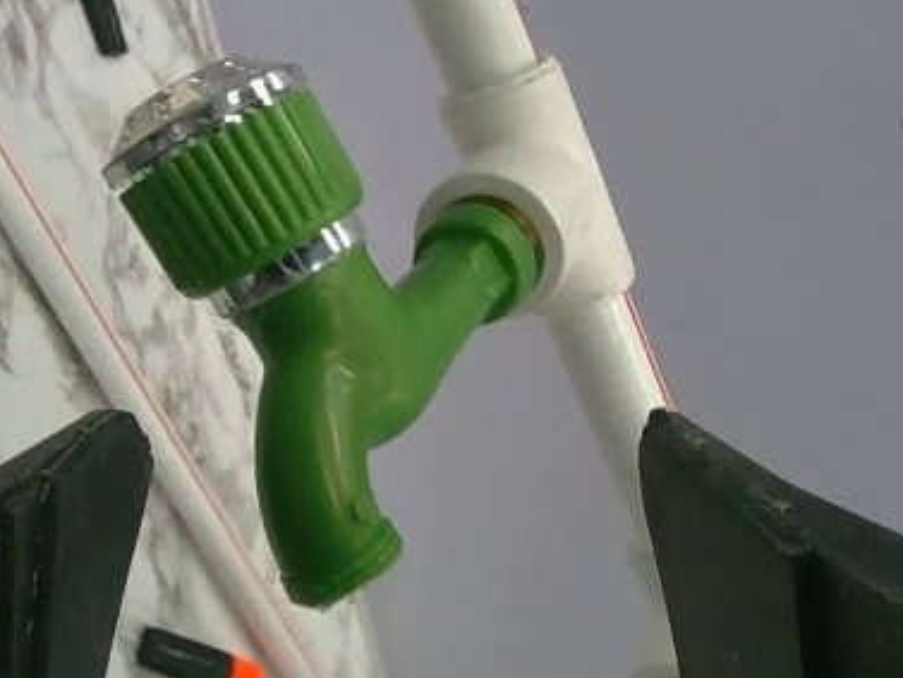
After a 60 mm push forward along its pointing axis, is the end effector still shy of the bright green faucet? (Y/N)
N.
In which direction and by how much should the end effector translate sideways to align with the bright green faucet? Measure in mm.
Left 24 mm.
